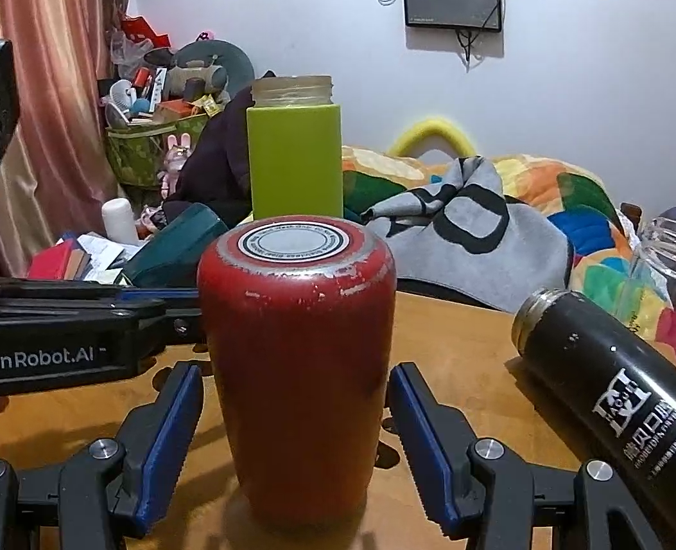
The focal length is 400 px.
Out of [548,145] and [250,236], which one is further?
[548,145]

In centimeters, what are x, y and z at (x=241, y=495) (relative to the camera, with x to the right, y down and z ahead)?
(-4.4, 10.8, 16.8)

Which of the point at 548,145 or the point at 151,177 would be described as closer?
the point at 548,145

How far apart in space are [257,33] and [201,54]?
30.0 centimetres

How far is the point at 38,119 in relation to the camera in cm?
129.5

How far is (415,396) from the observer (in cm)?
10.0

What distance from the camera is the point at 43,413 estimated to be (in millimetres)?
197

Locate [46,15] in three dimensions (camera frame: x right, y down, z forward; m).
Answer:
(-1.290, -1.211, 1.154)

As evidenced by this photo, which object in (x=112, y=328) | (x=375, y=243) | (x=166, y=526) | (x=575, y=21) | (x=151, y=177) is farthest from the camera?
(x=151, y=177)

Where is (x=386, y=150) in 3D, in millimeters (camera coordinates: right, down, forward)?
(235, -576, 1775)

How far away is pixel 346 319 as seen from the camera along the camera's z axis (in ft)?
0.33

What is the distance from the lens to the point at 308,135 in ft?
0.76

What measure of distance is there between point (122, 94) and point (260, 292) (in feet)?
6.92

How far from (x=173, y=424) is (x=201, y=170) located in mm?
1018

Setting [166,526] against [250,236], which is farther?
[166,526]

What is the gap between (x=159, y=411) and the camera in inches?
3.38

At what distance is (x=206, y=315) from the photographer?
0.349ft

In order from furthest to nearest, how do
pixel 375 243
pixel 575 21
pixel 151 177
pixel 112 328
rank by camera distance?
pixel 151 177 > pixel 575 21 > pixel 375 243 > pixel 112 328

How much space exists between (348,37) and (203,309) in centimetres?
180.0

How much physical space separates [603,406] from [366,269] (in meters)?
0.17

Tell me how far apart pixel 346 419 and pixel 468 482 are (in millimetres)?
50

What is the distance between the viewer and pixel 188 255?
0.30 metres

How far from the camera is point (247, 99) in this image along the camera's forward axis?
0.94m
